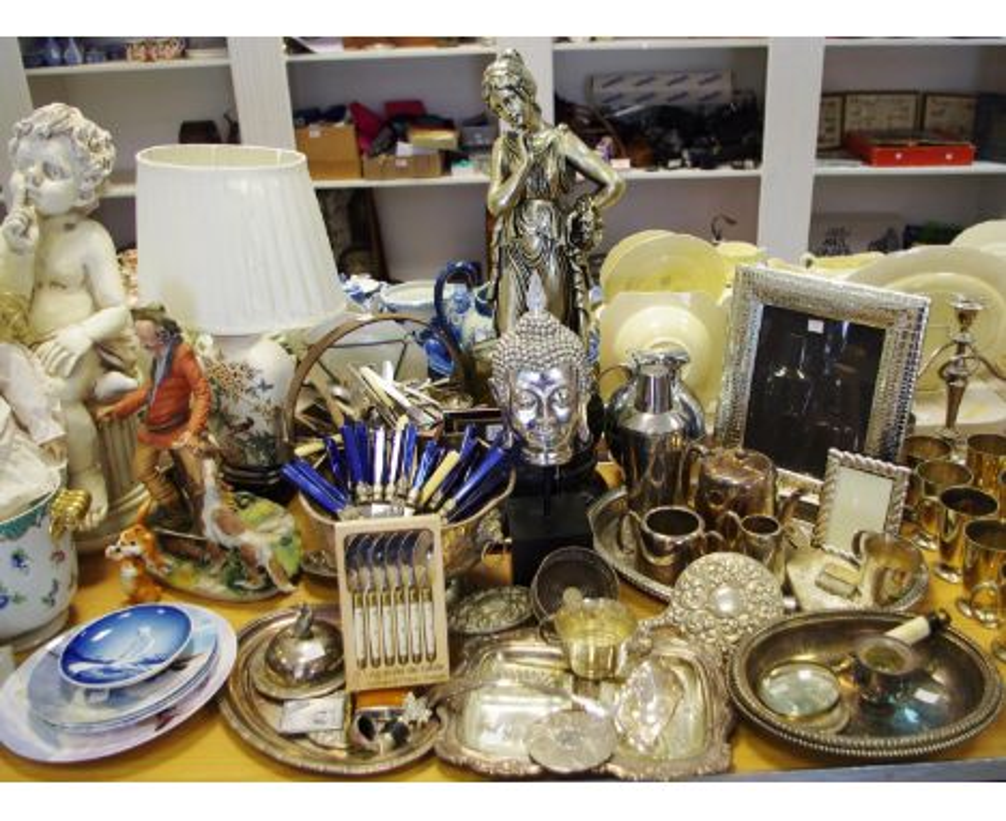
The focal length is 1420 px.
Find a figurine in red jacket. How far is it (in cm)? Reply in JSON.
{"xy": [168, 418], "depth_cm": 163.3}
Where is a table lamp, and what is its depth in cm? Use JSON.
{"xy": [235, 282], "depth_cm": 172.4}
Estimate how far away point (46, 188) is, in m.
1.652
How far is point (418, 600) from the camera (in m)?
1.478
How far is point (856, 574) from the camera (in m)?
1.616
